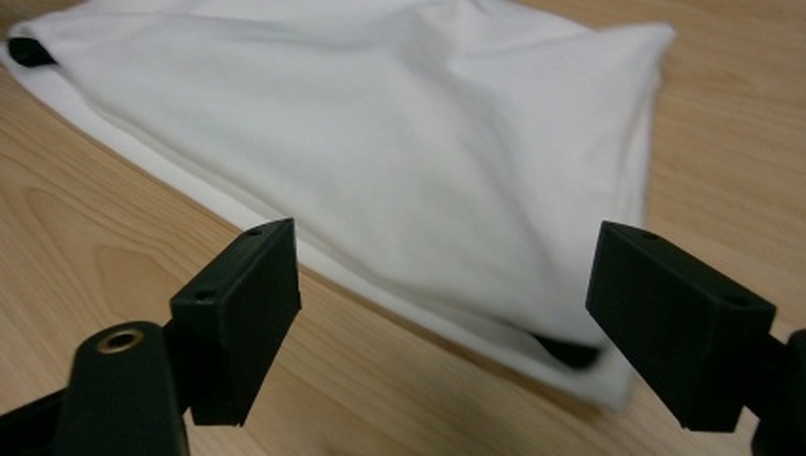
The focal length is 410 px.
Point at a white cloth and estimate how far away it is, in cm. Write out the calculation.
Pixel: (426, 124)
Edge pixels: (85, 130), (642, 216)
Size in the image = √((642 − 85)² + (216 − 130)²) = 564 px
True size ≈ 25.7 cm
Depth = focal length × true size / size in the image = 410 × 25.7 / 564 = 18.7 cm
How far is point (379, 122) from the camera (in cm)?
18.2
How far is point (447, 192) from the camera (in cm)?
16.4
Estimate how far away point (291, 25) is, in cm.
22.7
